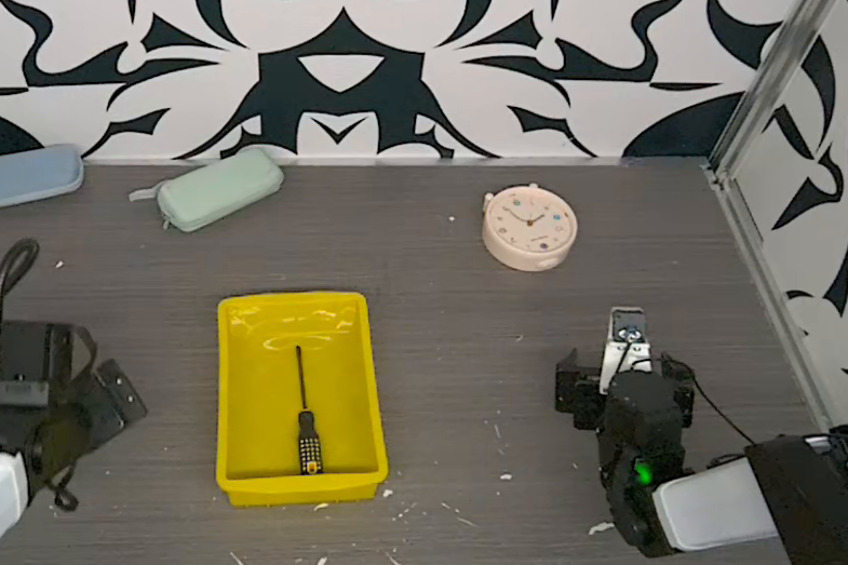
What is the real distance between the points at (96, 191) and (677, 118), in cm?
87.2
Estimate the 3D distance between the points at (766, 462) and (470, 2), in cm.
72.9
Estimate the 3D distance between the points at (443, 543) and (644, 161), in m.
0.711
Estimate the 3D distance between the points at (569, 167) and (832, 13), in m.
0.381
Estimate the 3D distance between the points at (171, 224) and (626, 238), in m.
0.651
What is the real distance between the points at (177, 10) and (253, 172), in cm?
24.6
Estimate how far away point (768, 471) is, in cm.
52.7
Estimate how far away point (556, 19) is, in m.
1.108
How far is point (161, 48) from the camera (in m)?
1.132
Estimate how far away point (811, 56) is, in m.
1.088
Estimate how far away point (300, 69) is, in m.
1.161
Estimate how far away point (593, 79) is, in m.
1.178
